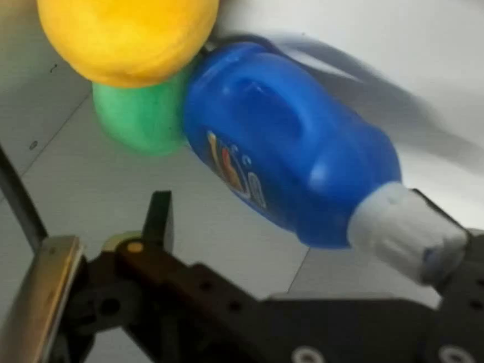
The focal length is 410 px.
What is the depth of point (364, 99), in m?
0.18
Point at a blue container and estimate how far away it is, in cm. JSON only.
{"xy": [295, 146], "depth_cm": 14.8}
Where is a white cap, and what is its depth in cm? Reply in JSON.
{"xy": [407, 232], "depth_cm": 13.1}
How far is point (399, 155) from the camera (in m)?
0.19
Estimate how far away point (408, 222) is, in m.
0.13
